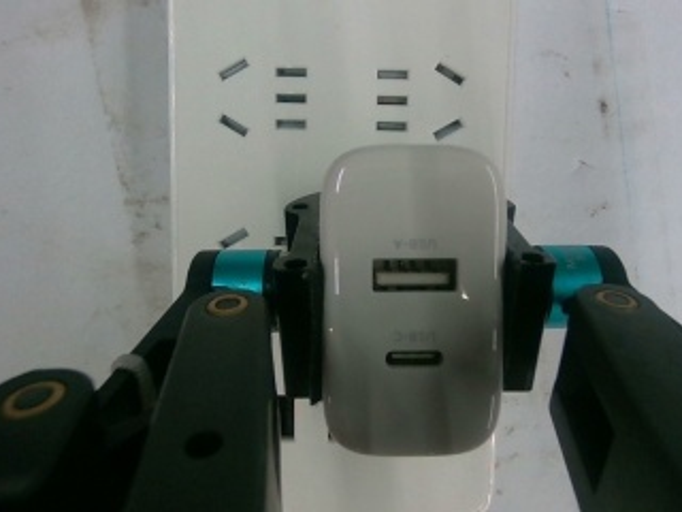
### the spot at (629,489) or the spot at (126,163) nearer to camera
The spot at (629,489) is in front.

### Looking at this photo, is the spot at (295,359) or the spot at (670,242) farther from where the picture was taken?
The spot at (670,242) lies farther out.

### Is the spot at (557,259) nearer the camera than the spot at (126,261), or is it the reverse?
Looks like the spot at (557,259).

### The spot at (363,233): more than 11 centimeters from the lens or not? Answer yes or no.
no

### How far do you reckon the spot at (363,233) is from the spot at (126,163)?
They're about 10.3 centimeters apart.

